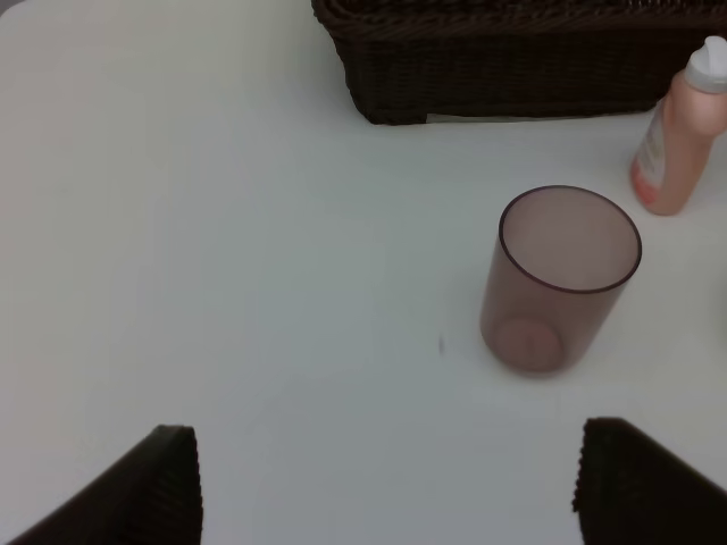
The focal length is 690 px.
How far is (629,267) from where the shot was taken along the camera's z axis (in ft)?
1.083

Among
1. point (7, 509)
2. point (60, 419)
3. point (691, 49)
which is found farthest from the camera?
point (691, 49)

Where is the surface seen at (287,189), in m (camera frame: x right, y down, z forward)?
(-0.058, -0.063, 0.490)

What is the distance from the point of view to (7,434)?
1.244 ft

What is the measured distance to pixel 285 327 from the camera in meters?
0.422

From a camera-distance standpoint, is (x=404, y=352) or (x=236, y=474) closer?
(x=236, y=474)

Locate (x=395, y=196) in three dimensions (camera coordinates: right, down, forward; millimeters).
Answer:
(19, -57, 487)

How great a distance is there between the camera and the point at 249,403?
0.392 meters

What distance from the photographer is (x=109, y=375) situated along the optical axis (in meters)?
0.401

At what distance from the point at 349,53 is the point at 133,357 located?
0.243 m

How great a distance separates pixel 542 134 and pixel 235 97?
24.0 centimetres

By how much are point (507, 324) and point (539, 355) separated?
0.089ft

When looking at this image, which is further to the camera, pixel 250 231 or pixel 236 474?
pixel 250 231

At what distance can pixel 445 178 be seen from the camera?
497 millimetres

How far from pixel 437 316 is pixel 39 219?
276 mm

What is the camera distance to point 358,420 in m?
0.386

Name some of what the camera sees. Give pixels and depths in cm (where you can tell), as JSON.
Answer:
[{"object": "cup", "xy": [558, 279]}, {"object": "pink bottle", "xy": [679, 149], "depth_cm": 43.4}]

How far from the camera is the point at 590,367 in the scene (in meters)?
0.408
